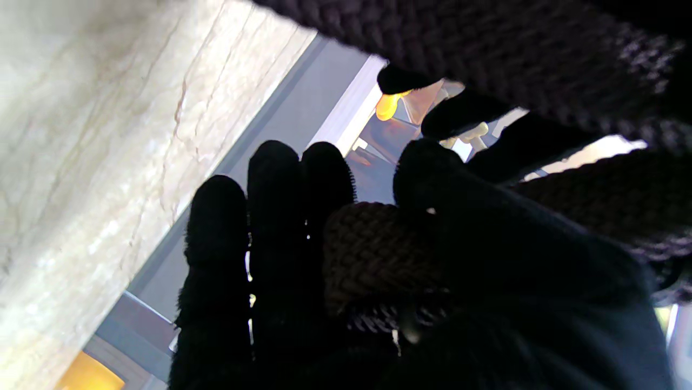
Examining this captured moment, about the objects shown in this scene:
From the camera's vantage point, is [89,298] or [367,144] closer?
[89,298]

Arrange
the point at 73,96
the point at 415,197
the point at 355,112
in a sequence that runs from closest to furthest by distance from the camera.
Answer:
the point at 415,197 → the point at 73,96 → the point at 355,112

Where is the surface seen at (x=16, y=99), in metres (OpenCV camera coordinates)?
(-0.145, -0.042, 0.127)

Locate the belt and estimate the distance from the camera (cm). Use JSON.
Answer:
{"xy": [372, 254], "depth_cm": 7.7}

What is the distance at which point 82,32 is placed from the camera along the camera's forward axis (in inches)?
5.38

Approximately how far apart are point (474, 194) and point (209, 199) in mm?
79

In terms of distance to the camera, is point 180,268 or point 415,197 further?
point 180,268

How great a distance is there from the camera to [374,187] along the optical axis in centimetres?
39.9

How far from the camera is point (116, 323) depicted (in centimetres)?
34.0

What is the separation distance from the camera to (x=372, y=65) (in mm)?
447

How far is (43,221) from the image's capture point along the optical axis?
0.591ft

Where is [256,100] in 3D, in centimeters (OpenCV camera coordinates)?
(-11.6, -12.2, 38.2)

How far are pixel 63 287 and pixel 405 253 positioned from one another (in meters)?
0.299

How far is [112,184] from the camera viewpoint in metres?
0.220

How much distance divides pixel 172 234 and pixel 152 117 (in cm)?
19.7

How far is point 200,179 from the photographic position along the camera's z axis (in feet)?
1.202

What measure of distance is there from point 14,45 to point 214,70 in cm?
15.1

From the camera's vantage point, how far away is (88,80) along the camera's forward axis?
154 millimetres
